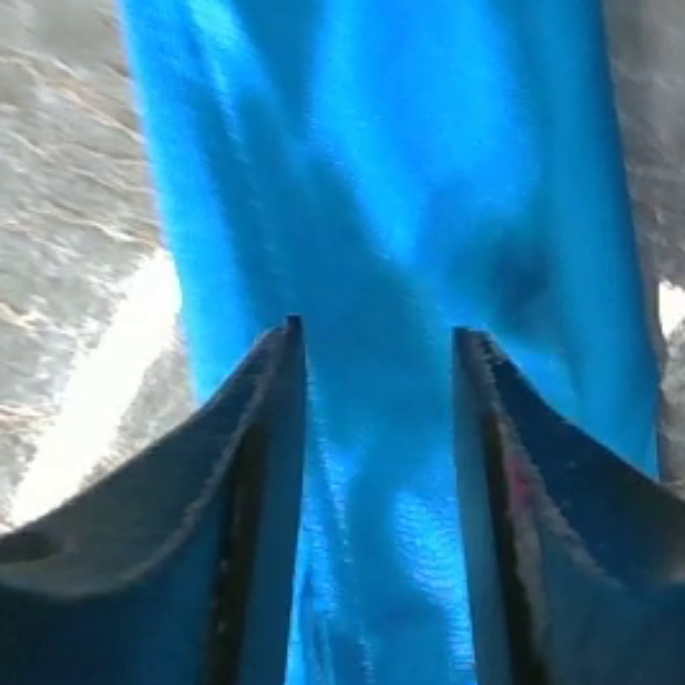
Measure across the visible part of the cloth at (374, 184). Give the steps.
Actual size ≈ 8.1 cm
Edges: (165, 212), (618, 152)
Size in the image = √((618 - 165)² + (212 - 152)²) = 457 px
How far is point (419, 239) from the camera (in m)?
0.17
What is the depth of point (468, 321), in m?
0.17
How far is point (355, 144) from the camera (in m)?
0.17
